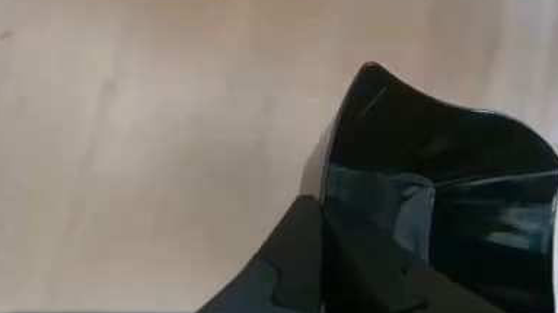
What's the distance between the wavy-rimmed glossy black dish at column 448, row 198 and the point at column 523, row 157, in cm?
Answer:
The 3D distance between the wavy-rimmed glossy black dish at column 448, row 198 and the point at column 523, row 157 comes to 3cm.
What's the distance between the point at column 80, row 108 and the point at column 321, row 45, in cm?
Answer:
The 3D distance between the point at column 80, row 108 and the point at column 321, row 45 comes to 11cm.
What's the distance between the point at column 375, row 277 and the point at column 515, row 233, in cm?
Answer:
The 3D distance between the point at column 375, row 277 and the point at column 515, row 233 comes to 10cm.
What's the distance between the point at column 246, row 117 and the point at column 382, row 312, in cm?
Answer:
The 3D distance between the point at column 246, row 117 and the point at column 382, row 312 comes to 15cm.
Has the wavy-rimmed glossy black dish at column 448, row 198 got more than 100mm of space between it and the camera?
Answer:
yes
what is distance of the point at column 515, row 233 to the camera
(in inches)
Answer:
The distance from the camera to the point at column 515, row 233 is 6in.
